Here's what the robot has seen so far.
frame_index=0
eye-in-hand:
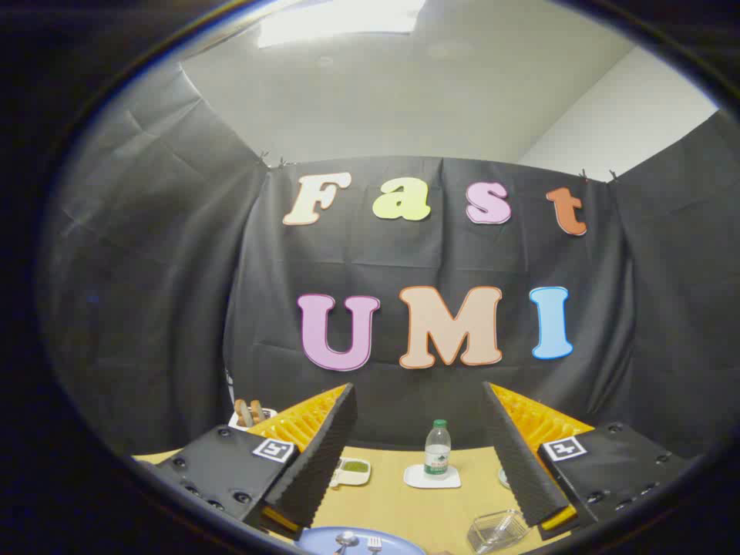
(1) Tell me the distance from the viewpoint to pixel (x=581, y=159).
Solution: 992 mm from the camera.
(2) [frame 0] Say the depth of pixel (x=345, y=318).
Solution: Roughly 841 mm from the viewpoint.
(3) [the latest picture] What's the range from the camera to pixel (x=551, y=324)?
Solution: Approximately 703 mm.
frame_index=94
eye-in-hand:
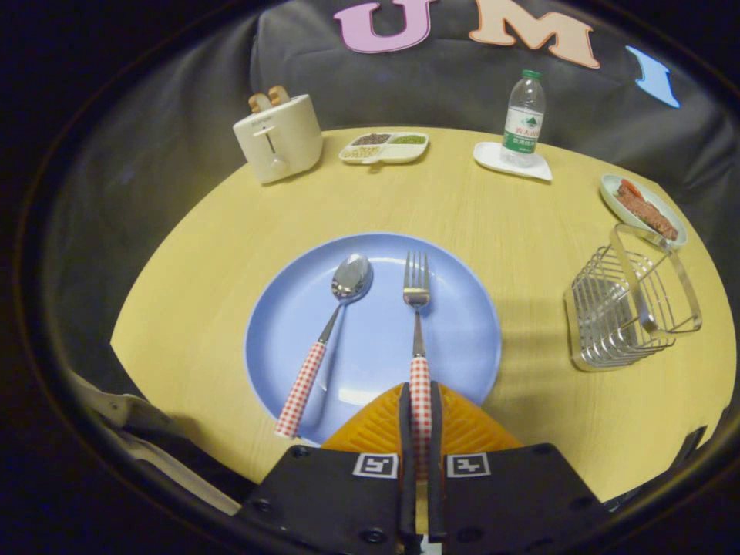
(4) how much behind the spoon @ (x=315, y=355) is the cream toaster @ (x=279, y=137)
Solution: About 161 mm.
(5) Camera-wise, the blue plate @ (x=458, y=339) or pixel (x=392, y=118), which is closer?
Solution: The blue plate @ (x=458, y=339) is closest.
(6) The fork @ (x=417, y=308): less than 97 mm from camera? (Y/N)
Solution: N
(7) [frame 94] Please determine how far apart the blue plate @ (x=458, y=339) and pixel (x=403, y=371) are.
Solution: It's about 57 mm.
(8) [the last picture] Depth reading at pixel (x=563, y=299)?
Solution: Approximately 205 mm.
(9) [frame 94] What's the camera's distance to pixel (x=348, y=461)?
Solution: Around 62 mm.
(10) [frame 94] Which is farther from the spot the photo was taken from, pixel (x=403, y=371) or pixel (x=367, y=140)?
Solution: Pixel (x=367, y=140) is deeper.
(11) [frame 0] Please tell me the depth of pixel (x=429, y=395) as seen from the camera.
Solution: Roughly 704 mm.
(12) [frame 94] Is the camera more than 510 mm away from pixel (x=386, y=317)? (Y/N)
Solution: N
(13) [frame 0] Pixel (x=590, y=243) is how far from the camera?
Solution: Maybe 767 mm.
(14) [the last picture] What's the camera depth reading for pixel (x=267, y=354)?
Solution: Roughly 218 mm.
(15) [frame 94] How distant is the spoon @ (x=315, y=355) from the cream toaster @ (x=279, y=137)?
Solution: They're about 400 mm apart.
